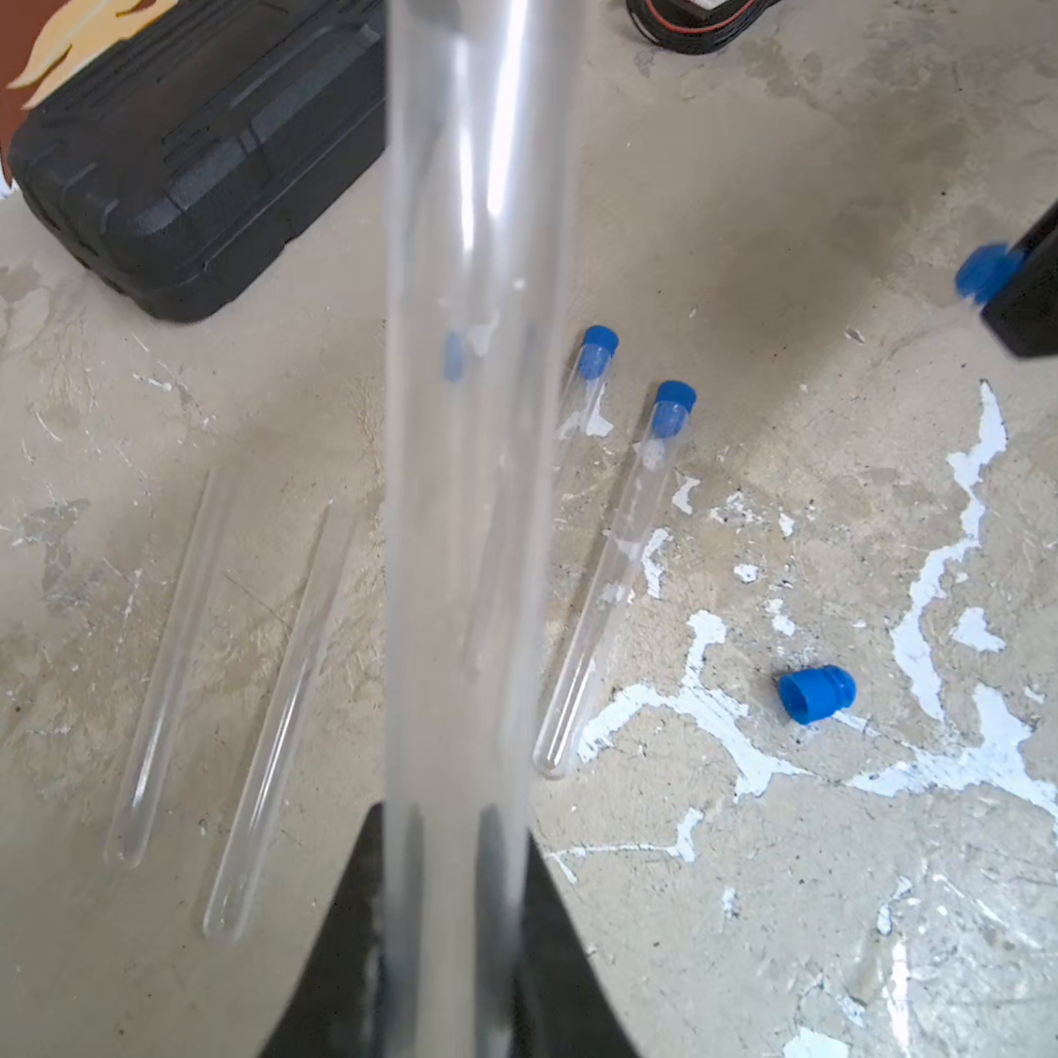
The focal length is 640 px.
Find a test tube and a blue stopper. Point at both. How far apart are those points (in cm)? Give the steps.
Test tube: at (656, 453), depth ≈ 27.7 cm
Blue stopper: at (820, 690), depth ≈ 21.4 cm
Gap across the image ≈ 8.4 cm
Depth gap = 27.7 - 21.4 = 6.3 cm
Straight-line distance = √(gap across the image² + depth gap²) = √(8.4² + 6.3²) = 10.5 cm
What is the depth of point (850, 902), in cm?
19.8
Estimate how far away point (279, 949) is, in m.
0.211
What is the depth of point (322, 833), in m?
0.226
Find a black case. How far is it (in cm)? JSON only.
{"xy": [203, 139], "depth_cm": 30.9}
